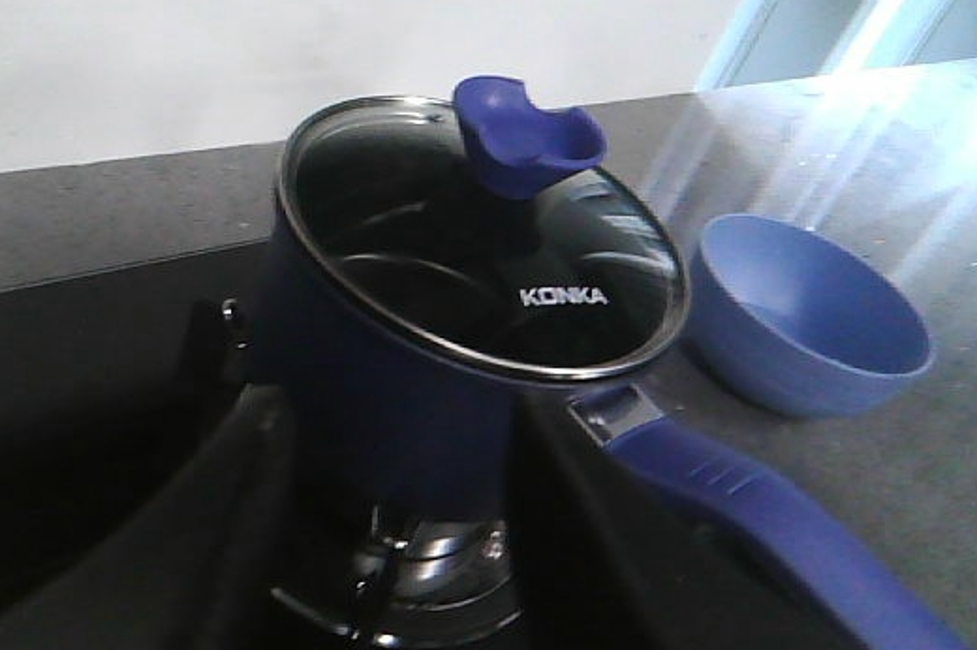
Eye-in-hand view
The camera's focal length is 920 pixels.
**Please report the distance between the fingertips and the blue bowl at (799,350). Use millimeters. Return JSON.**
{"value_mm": 449}

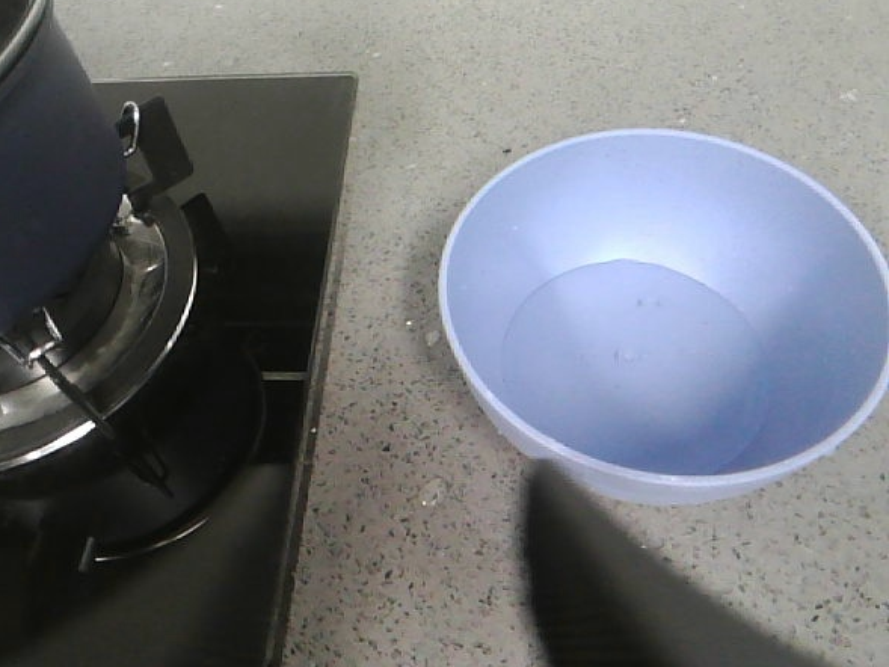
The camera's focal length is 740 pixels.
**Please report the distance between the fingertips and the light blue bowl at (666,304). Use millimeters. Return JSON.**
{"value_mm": 233}

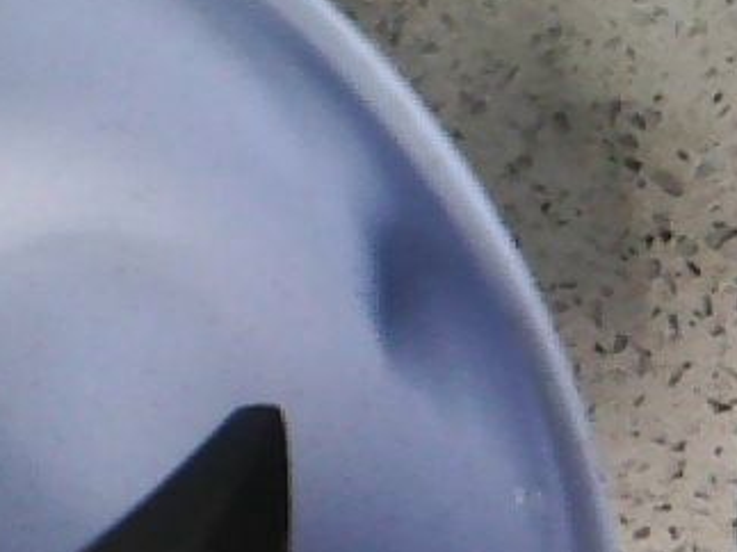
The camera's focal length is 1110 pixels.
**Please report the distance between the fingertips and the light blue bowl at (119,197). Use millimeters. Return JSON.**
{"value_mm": 72}

